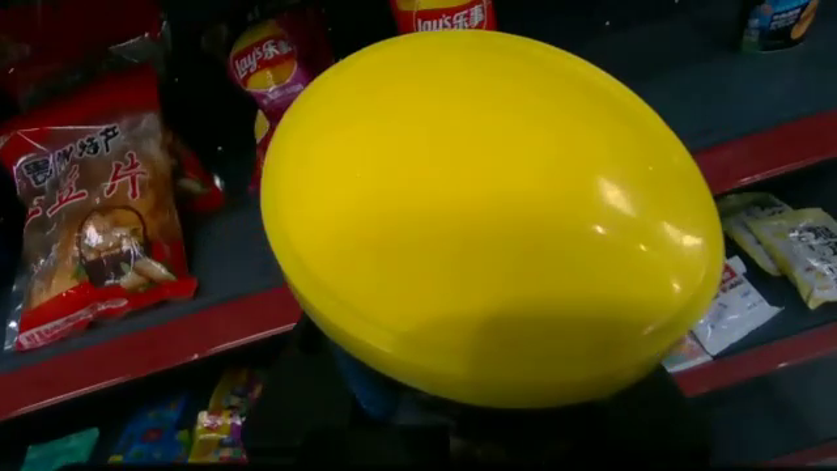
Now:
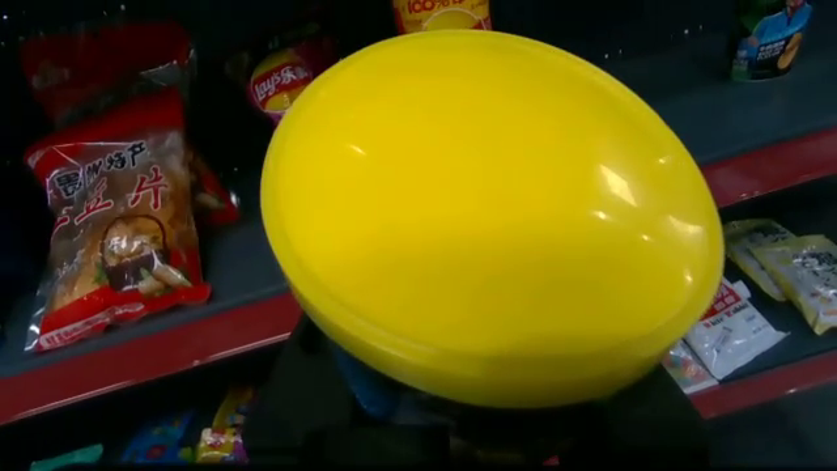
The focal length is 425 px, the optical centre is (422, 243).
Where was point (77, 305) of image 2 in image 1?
[56, 302]
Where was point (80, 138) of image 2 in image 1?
[47, 121]
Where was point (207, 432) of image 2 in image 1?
[203, 415]
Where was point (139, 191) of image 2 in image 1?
[115, 180]
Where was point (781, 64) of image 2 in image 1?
[794, 35]
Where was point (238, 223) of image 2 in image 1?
[224, 209]
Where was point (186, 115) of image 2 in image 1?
[161, 93]
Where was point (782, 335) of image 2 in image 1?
[776, 310]
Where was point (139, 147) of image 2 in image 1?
[112, 131]
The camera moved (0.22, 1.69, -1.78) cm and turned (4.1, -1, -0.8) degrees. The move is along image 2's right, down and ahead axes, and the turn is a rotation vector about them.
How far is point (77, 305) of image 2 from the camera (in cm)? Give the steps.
Same point in image 1: (56, 302)
Lens distortion: small
Corrected for the turn = (56, 302) rotated by (-4.1, 1, 0.8) degrees = (63, 327)
Shift in y = 327 - 305 = 22 px
Pixels from centre = 327 - 243 = 84 px
Depth = (focal length * move down - pixels from centre * move ahead) / shift = (425 * 1.69 - 84 * (-1.78)) / 22 = (718.25 - (-149.52)) / 22 = 867.77 / 22 = 39.4 cm
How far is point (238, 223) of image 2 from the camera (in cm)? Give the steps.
Same point in image 1: (224, 209)
Lens distortion: small
Corrected for the turn = (224, 209) rotated by (-4.1, 1, 0.8) degrees = (234, 237)
Shift in y = 237 - 223 = 14 px
Pixels from centre = 237 - 243 = -6 px
Depth = (focal length * move down - pixels from centre * move ahead) / shift = (425 * 1.69 - (-6) * (-1.78)) / 14 = (718.25 - 10.68) / 14 = 707.57 / 14 = 50.5 cm
